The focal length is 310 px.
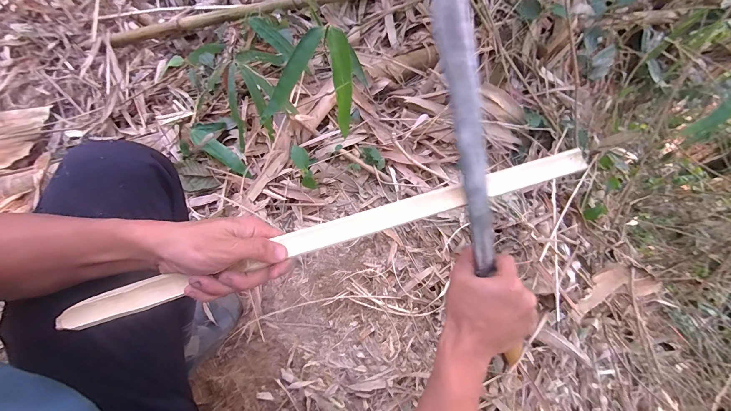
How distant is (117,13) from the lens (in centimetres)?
110.6

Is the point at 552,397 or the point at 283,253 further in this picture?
the point at 552,397

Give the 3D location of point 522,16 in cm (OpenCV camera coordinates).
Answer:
(47.3, -56.8, 93.6)

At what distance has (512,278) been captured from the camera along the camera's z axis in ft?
1.055

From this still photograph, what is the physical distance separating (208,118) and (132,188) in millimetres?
585

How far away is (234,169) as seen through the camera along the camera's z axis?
0.820 m

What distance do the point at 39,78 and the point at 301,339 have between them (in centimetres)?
115.4

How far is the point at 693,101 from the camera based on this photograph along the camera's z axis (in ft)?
6.181

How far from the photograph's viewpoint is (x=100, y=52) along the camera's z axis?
3.297 feet

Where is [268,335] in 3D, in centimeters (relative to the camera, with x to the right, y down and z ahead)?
(-21.3, 28.5, 68.2)

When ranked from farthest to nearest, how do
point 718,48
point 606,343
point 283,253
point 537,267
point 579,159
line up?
point 718,48, point 606,343, point 537,267, point 579,159, point 283,253

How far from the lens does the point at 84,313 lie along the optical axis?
30.1cm

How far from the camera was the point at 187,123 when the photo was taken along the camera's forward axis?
873 mm

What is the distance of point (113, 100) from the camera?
89.6 cm

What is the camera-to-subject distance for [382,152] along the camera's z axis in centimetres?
89.2

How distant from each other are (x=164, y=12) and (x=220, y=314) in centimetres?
106.8

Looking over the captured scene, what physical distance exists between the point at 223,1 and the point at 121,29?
35.6cm

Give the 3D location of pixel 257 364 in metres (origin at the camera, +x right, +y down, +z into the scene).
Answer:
(-0.227, 0.334, 0.651)

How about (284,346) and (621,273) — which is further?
(621,273)

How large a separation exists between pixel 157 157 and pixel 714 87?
274.9cm

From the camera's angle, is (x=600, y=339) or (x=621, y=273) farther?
(x=600, y=339)

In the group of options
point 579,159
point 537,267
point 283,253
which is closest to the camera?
point 283,253

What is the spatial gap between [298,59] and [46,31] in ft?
3.642
